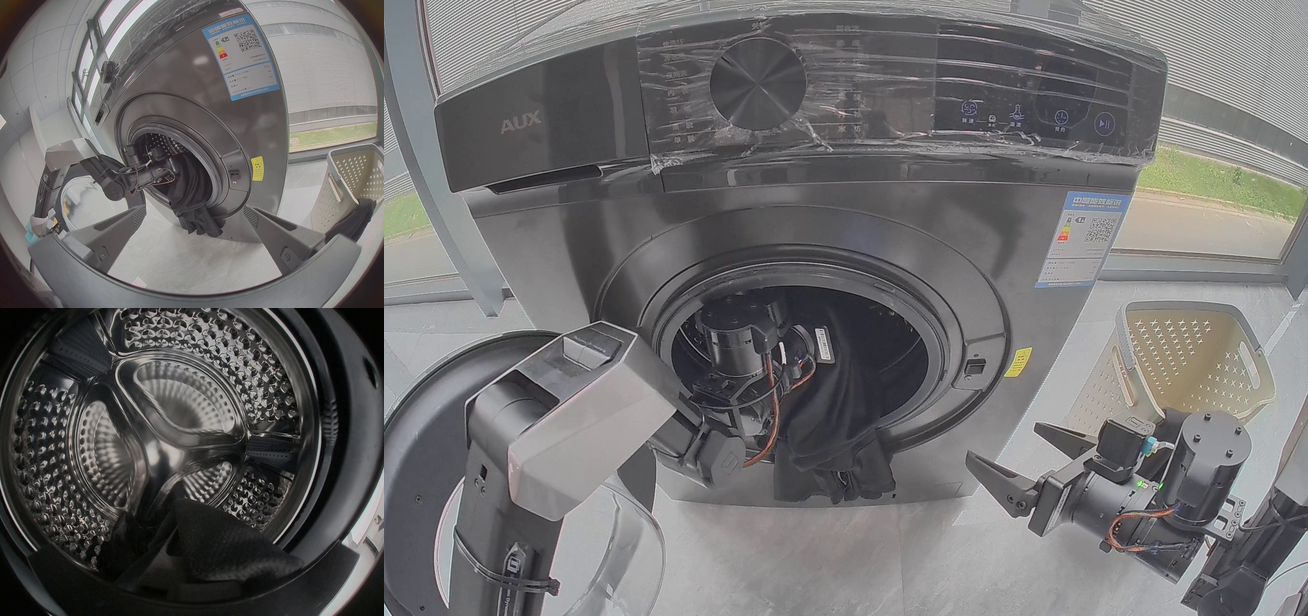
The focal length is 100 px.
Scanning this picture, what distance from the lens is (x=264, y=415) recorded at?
8.44 inches

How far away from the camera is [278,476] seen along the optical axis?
0.211 meters

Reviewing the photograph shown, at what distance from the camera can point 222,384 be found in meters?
0.239

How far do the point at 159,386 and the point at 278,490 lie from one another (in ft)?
1.239

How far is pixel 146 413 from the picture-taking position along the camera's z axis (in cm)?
19.5

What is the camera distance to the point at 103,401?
0.174 metres

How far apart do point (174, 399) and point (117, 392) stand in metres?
0.132

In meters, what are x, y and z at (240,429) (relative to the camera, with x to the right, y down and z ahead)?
(0.147, -0.097, 0.291)

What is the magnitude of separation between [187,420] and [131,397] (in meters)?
0.138

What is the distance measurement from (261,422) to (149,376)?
0.305 m

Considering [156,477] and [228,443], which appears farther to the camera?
[228,443]

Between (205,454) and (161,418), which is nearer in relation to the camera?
(161,418)

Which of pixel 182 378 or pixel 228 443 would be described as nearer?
pixel 182 378

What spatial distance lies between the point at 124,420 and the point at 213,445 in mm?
223

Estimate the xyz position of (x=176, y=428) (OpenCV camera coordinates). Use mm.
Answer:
(-33, -73, 219)

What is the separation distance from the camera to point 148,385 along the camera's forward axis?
7.65 inches

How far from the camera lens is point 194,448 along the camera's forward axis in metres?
0.243

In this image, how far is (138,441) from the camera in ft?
0.664

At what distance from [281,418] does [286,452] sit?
0.267ft

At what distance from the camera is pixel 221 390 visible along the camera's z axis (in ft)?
0.835

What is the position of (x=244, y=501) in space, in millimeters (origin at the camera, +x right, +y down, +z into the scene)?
(158, 119, 280)
